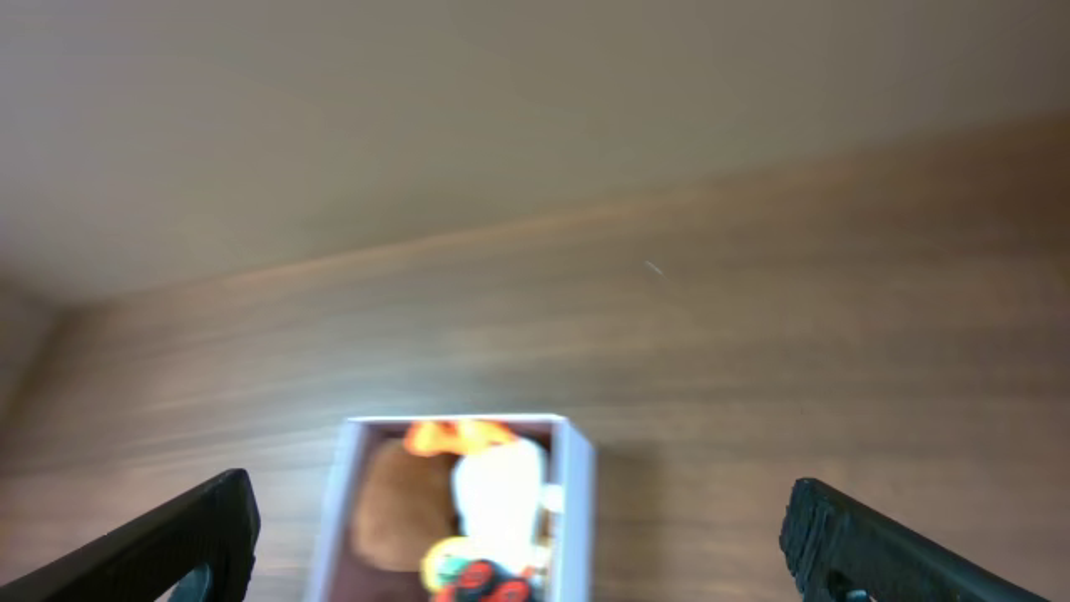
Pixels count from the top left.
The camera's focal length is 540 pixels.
<question>Tell me if the brown plush at [403, 510] would slide into a 10 centimeters opening without touching the sides.</question>
<answer>Yes.</answer>
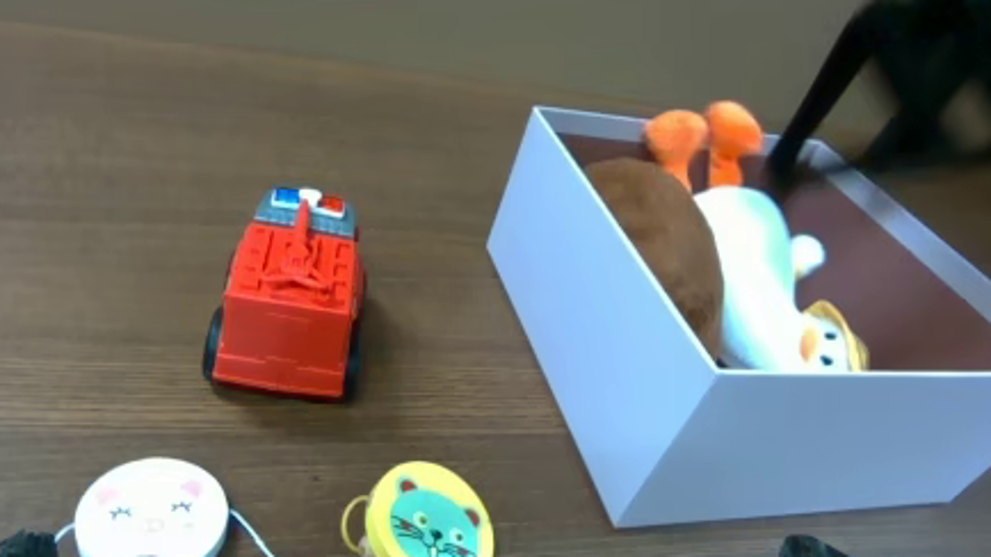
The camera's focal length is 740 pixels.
<question>Tell me if the red toy truck would slide into a 10 centimeters opening without touching the sides.</question>
<answer>Yes.</answer>
